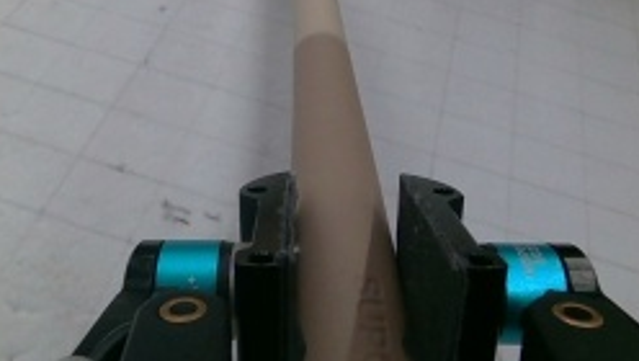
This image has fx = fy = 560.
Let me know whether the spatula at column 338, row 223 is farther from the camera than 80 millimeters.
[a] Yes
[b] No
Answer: a
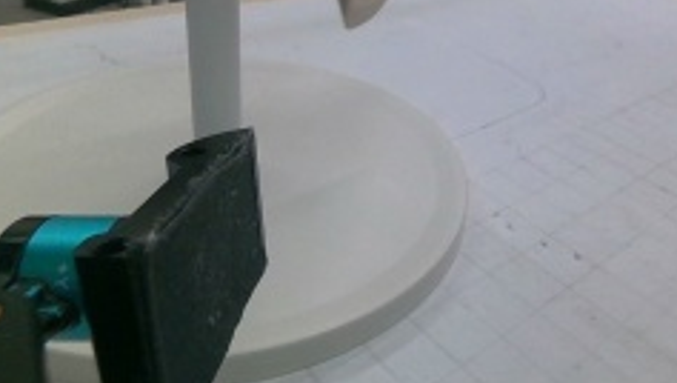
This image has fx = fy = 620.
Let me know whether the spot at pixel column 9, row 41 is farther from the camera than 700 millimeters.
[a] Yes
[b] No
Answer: b
